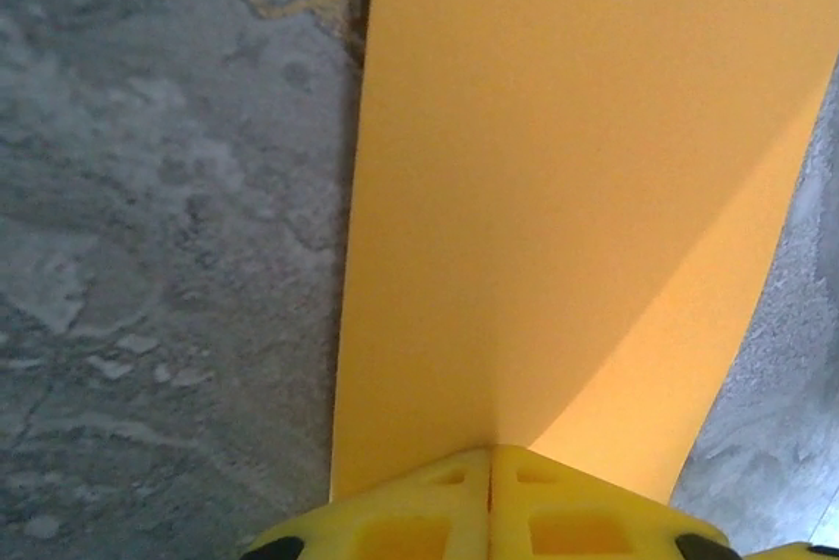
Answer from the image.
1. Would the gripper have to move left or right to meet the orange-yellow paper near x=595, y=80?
Looks like right.
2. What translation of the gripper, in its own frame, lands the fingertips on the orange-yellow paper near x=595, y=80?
Shift 13 mm right, 61 mm up and 6 mm forward.
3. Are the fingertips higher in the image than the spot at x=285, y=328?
No.
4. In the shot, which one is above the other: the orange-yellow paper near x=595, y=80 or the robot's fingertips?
The orange-yellow paper near x=595, y=80 appears above the robot's fingertips in the shot.
